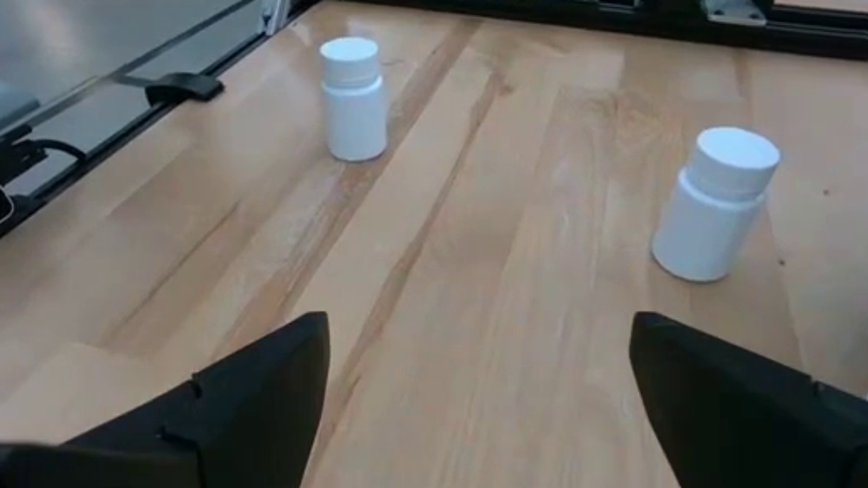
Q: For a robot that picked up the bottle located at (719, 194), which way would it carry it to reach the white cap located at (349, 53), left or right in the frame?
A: left
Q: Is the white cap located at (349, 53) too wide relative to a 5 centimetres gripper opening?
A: nope
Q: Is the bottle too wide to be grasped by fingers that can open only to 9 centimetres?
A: nope
